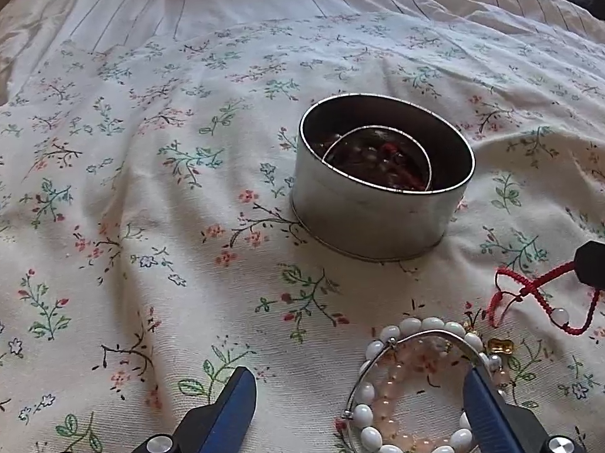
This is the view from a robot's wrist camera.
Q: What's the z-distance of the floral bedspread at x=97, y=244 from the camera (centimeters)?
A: Roughly 19.2 cm.
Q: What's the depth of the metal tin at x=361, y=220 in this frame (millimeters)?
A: 174 mm or so.
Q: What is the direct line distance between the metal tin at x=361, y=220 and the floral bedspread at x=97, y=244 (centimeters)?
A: It comes to 17.3 cm.
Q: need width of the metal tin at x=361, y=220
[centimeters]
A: 8.5 cm wide.
